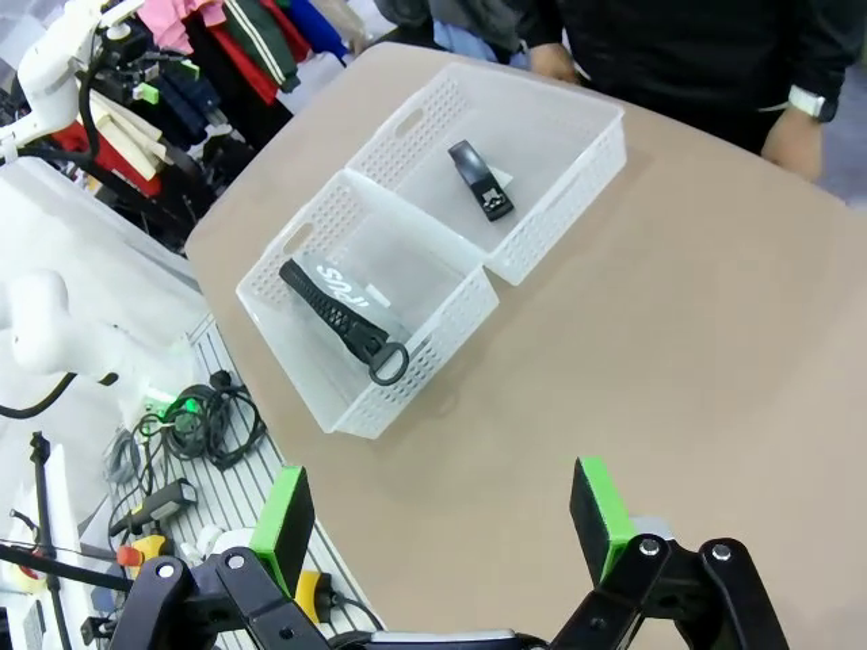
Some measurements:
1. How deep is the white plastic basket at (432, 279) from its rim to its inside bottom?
Approx. 72 millimetres
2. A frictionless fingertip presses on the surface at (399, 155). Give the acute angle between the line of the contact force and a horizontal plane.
Approx. 8 deg
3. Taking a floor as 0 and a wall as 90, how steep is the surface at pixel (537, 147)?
Approx. 1 deg
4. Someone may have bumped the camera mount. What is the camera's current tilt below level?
Approx. 51 deg
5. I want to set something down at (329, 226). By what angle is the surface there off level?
Approx. 82 deg
